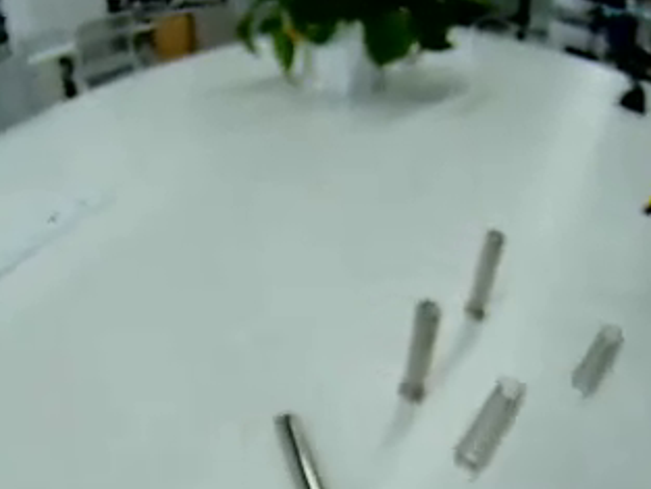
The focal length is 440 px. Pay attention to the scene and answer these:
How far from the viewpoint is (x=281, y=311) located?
269 mm

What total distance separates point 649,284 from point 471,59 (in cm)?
87.6

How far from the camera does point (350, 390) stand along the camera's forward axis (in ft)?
0.715

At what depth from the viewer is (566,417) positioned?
196 mm

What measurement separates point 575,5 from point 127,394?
536.8cm

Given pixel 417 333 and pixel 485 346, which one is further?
pixel 485 346

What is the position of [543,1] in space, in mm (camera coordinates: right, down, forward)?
(2433, -2932, 4100)

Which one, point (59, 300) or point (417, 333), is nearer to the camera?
point (417, 333)

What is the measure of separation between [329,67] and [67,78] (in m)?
2.422

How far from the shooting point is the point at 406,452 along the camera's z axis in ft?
0.613

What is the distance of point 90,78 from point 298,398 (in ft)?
9.618

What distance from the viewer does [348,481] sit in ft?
0.575

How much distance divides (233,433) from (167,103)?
0.642 metres

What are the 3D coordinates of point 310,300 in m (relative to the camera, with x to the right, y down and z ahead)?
(-0.009, 0.035, 0.276)

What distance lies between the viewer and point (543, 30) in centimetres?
425.5

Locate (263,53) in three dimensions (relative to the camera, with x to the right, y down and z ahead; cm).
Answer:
(-15.3, -48.6, 103.3)

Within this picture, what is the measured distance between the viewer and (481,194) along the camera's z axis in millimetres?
394

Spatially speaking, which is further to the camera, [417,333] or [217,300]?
[217,300]

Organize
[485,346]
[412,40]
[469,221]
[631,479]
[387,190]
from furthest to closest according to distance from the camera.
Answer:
[412,40], [387,190], [469,221], [485,346], [631,479]

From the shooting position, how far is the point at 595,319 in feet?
0.844

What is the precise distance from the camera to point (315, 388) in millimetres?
219

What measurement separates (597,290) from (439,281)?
0.125 metres

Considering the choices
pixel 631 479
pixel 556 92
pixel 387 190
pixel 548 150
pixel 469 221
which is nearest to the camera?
pixel 631 479
